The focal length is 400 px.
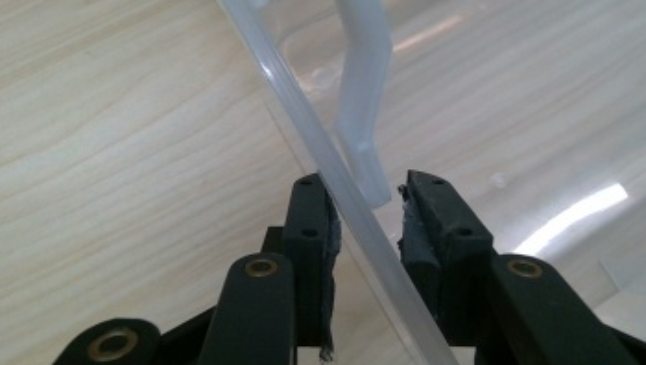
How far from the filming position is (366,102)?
7.30 inches

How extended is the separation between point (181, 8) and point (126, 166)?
0.080 meters

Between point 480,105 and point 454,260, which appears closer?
point 454,260

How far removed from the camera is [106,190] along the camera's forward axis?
17.5 cm

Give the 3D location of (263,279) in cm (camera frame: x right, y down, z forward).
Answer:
(-1.0, 1.7, 7.0)

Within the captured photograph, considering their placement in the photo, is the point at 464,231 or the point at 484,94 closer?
the point at 464,231

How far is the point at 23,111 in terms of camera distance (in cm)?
18.1

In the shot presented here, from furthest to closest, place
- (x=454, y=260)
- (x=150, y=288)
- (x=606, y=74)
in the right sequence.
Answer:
1. (x=606, y=74)
2. (x=150, y=288)
3. (x=454, y=260)

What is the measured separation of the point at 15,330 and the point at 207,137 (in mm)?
110

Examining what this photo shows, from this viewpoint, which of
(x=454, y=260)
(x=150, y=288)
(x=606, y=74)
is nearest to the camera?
(x=454, y=260)

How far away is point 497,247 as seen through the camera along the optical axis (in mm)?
174

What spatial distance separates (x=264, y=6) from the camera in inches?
7.61

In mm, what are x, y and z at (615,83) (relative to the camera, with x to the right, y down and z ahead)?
(143, -48, 190)

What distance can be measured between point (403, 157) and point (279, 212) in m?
0.061

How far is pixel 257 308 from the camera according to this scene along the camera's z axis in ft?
0.207

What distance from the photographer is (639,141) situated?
0.185 m

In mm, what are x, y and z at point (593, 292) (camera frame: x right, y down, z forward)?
(119, 48, 171)

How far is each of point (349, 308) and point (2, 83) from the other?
183mm

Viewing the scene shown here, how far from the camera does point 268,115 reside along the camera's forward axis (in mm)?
183

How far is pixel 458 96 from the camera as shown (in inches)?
7.36

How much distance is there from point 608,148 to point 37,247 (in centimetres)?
25.8

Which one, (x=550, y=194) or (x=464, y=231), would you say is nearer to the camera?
(x=464, y=231)

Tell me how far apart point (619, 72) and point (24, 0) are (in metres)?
0.286
